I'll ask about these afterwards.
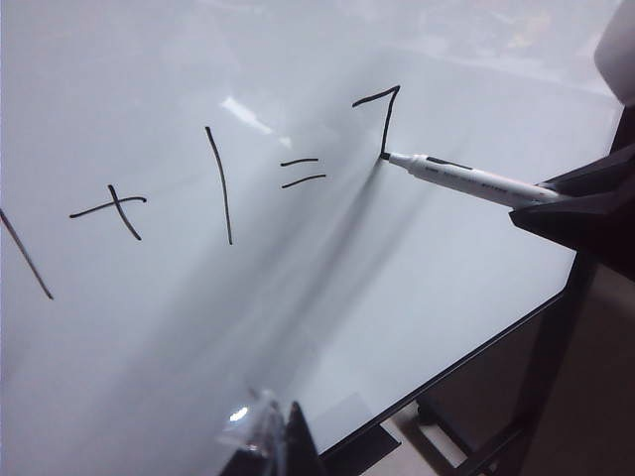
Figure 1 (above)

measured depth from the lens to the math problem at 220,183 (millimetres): 240
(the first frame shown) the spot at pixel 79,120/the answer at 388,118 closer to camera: spot at pixel 79,120
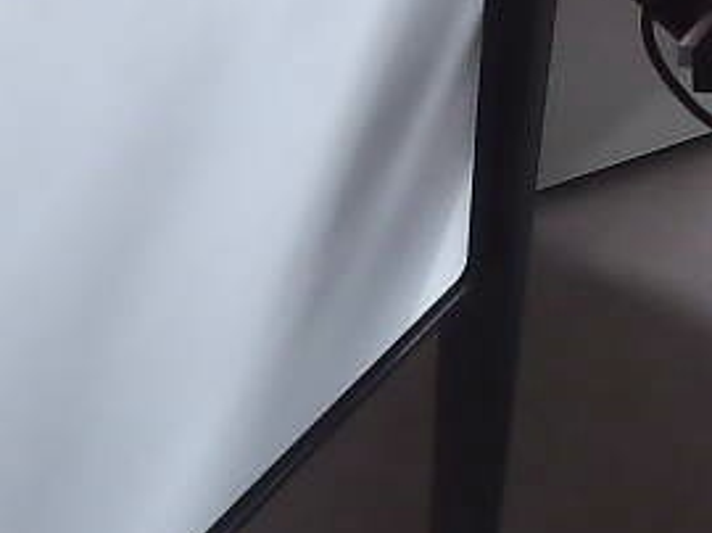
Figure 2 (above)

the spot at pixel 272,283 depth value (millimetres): 443
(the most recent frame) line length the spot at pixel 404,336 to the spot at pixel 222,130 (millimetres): 209
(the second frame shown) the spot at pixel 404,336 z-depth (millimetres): 563
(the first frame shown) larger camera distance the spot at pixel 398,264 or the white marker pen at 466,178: spot at pixel 398,264
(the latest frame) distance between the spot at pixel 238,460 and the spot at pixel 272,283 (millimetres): 79
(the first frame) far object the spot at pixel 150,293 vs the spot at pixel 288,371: spot at pixel 288,371
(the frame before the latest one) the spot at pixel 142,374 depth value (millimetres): 272
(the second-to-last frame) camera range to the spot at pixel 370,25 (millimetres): 245
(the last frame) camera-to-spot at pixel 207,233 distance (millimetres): 394
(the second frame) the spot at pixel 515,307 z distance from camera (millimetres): 634
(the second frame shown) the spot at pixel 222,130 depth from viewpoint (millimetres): 380
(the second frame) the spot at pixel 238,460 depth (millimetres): 473
